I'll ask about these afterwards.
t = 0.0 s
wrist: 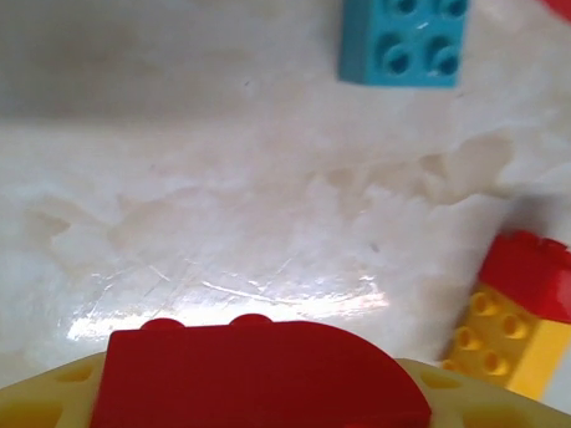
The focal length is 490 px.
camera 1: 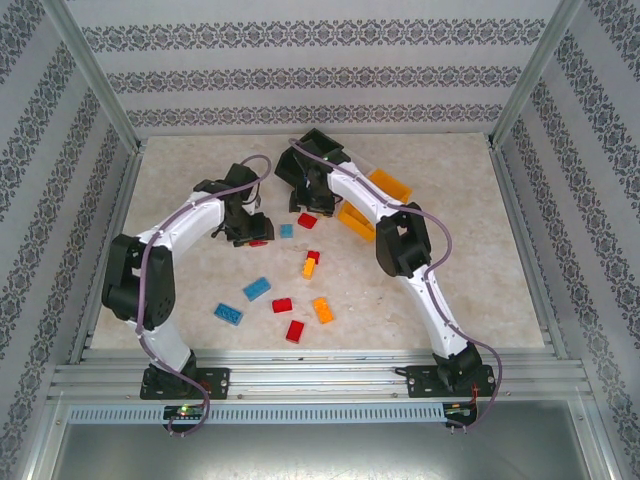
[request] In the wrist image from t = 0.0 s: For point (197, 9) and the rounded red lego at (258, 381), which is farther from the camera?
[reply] Point (197, 9).
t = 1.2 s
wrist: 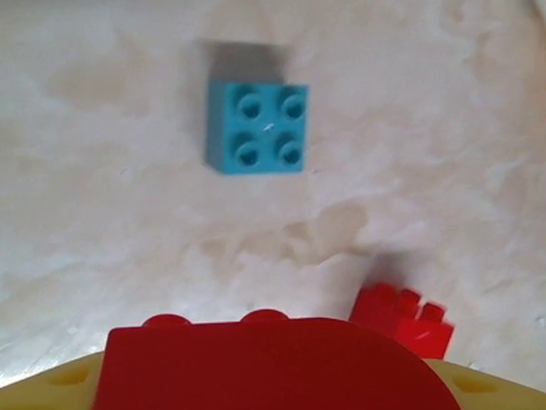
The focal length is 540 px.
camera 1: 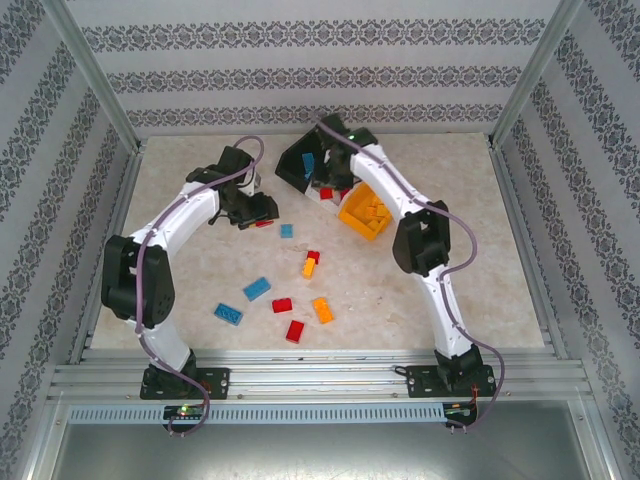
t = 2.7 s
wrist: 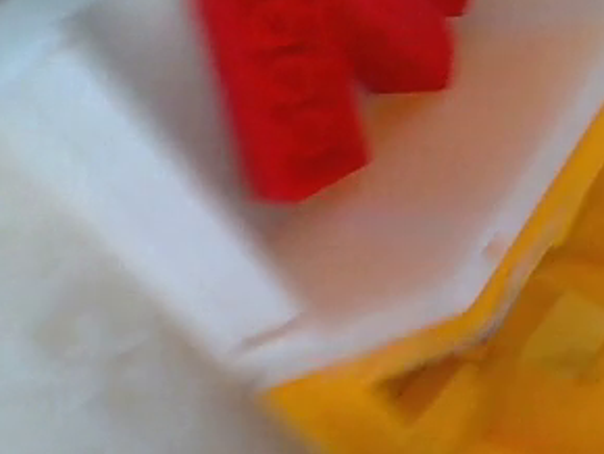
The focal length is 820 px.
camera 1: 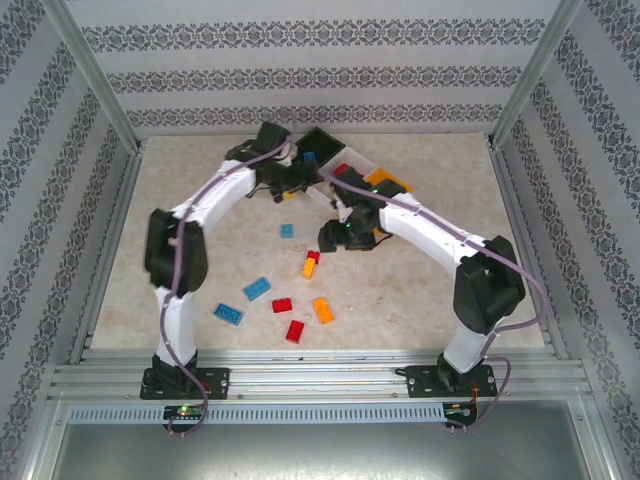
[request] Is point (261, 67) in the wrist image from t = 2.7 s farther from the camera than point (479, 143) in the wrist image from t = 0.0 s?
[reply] Yes.
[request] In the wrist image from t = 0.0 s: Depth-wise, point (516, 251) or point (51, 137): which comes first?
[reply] Point (51, 137).
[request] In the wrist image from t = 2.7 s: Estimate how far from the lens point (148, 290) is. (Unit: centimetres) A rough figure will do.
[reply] Roughly 24 cm.
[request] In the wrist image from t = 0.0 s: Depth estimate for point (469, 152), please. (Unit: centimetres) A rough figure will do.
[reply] Roughly 18 cm.
